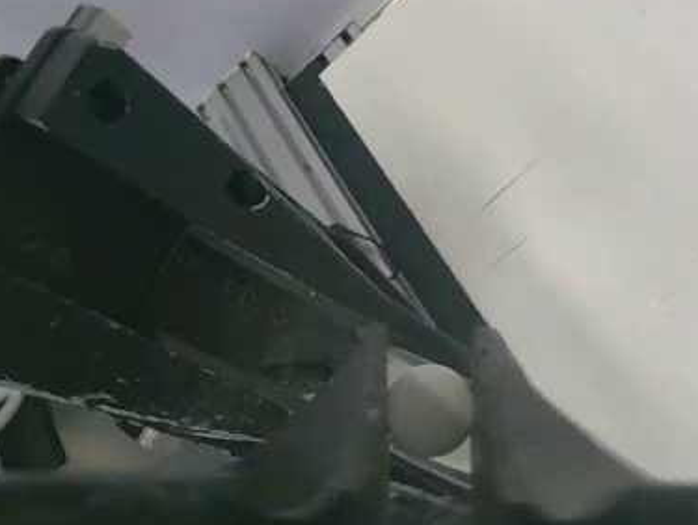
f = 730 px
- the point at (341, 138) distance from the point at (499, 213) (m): 0.168
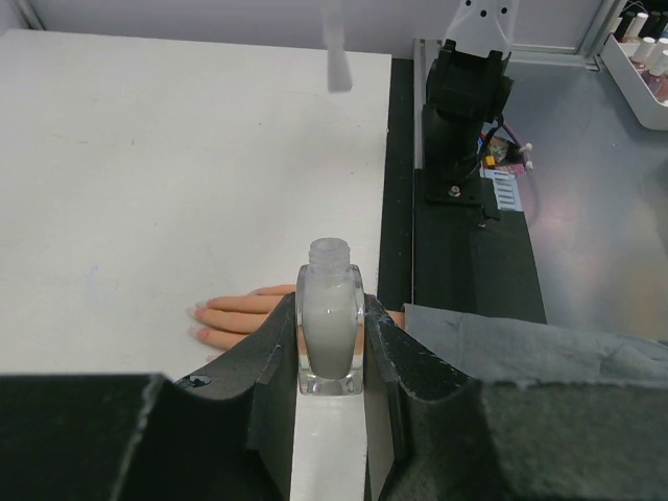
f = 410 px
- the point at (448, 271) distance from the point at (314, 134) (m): 0.277
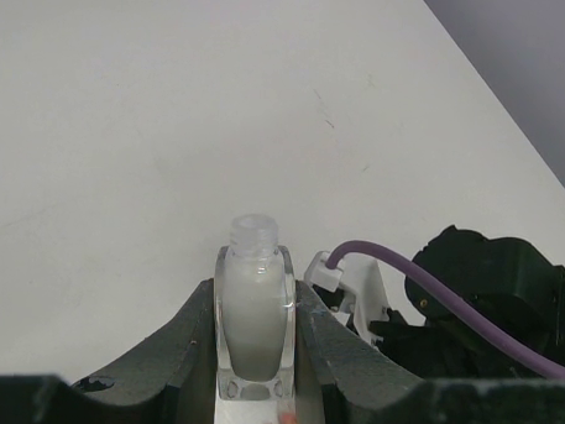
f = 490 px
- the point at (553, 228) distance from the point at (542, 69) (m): 0.221
